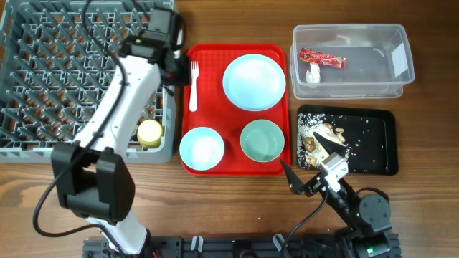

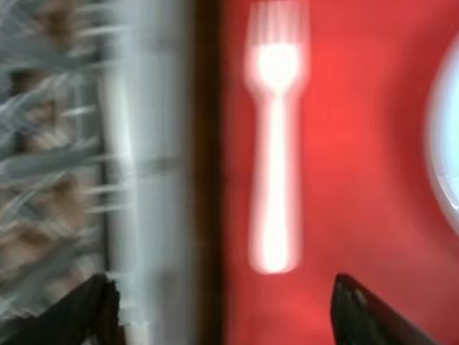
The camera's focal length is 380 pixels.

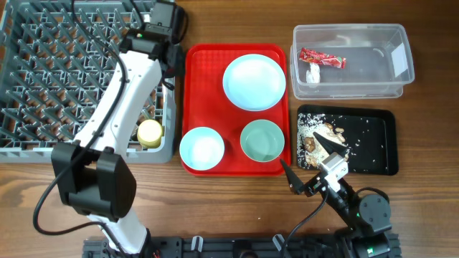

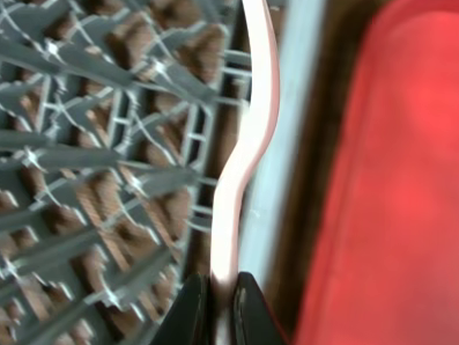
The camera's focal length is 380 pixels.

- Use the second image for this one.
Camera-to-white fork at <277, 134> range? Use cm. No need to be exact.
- 22cm
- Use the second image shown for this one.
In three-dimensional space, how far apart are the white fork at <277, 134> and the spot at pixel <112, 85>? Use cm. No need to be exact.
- 10cm
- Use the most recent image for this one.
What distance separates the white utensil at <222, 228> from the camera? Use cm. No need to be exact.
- 8cm
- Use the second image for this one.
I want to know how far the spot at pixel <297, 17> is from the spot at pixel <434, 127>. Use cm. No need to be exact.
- 10cm
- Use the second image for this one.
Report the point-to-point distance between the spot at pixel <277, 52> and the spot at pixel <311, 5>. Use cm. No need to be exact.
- 4cm
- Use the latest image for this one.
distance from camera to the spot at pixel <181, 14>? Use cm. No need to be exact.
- 24cm
